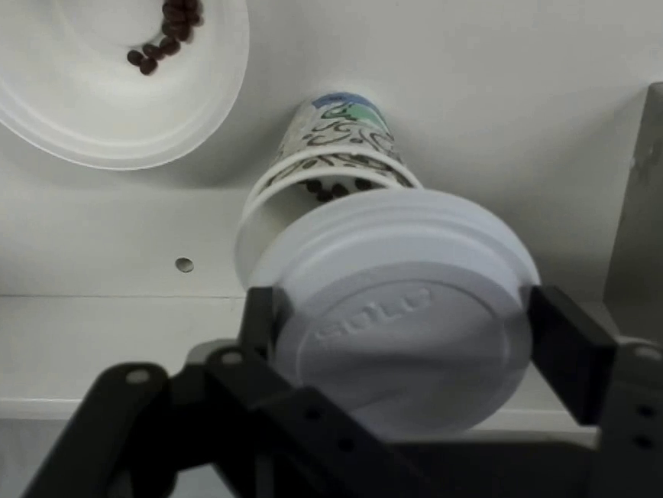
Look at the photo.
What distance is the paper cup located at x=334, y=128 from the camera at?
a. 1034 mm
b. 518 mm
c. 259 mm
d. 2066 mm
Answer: c.
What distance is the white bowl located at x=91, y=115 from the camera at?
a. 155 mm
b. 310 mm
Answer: b.
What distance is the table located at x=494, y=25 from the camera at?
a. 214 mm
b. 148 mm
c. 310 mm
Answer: c.
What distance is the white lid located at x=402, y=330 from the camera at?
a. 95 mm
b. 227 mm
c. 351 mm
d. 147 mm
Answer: d.
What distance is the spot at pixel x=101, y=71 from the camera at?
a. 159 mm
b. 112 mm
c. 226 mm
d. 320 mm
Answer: d.
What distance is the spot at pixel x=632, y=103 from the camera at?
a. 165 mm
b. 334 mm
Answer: b.
